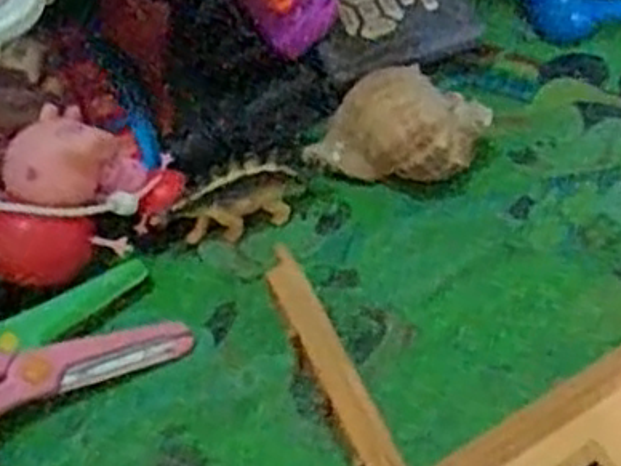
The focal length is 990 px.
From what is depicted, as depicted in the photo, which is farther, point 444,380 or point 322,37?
point 322,37

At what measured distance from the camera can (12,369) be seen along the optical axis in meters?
0.400

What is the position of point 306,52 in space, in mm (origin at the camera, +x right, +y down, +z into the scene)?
(-2, -88, 482)

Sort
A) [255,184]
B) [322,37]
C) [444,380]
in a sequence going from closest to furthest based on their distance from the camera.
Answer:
1. [444,380]
2. [255,184]
3. [322,37]

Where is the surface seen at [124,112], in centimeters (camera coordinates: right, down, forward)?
(-8.8, -5.7, 47.7)

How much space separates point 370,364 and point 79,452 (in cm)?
11.9

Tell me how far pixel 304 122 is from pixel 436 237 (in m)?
0.086

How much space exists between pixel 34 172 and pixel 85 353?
76 millimetres

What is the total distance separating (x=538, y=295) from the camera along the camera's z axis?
16.17 inches

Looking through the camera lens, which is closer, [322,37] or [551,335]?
[551,335]

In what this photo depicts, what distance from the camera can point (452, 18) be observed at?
485 millimetres

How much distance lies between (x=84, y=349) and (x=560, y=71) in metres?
0.256

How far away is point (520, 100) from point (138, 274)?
194 millimetres

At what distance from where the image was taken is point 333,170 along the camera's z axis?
45.0 centimetres

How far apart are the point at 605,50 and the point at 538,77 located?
39 mm

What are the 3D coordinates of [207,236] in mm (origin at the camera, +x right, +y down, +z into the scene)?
(-46, 1, 447)

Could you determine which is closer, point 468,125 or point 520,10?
point 468,125

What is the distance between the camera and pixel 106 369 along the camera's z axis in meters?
0.409

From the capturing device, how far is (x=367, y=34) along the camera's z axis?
48.2 cm

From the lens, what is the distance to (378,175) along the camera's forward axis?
1.449 feet

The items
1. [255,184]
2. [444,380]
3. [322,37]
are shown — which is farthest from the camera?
[322,37]

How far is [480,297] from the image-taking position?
0.415 m

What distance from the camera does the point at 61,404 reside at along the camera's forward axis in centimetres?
40.5
